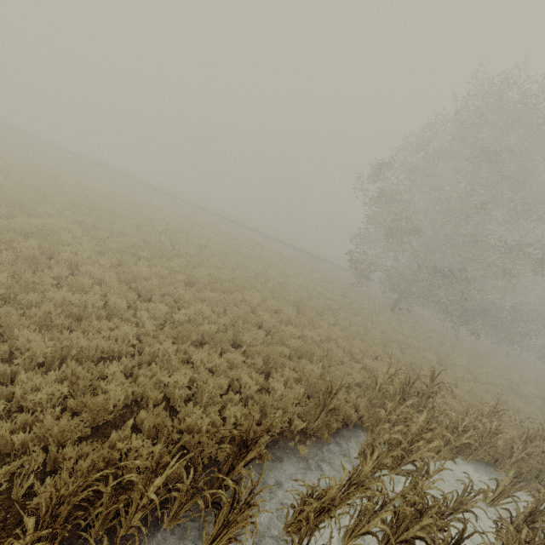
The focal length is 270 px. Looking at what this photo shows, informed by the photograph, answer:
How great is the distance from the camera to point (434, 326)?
25641 mm

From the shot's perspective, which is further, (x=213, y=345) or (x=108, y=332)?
(x=213, y=345)

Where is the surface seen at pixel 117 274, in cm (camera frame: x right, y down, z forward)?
(-510, 7, 894)

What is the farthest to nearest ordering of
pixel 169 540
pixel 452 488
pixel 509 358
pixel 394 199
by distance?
pixel 509 358
pixel 394 199
pixel 452 488
pixel 169 540

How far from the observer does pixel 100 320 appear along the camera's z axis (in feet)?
22.5

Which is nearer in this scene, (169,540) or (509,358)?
(169,540)

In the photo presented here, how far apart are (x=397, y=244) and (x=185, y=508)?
20189 millimetres

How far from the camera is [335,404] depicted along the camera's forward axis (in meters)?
6.23

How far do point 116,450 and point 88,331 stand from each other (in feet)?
10.5

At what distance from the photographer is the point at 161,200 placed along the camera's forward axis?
28312mm

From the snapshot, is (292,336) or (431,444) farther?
(292,336)

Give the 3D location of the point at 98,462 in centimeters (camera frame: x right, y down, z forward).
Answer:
(-233, 255, 364)

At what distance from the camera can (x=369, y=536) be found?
497 centimetres

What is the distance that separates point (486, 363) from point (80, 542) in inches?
951

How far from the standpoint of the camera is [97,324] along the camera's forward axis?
634 cm

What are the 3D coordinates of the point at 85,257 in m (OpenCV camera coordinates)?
(-6.33, -0.50, 9.23)

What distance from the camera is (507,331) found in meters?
22.0

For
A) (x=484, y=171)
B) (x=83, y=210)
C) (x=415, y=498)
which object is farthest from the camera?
(x=484, y=171)

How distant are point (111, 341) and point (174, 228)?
46.6ft

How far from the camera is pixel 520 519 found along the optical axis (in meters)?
5.57

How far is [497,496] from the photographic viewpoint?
6.62 m

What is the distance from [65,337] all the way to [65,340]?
0.24 metres

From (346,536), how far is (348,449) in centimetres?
221
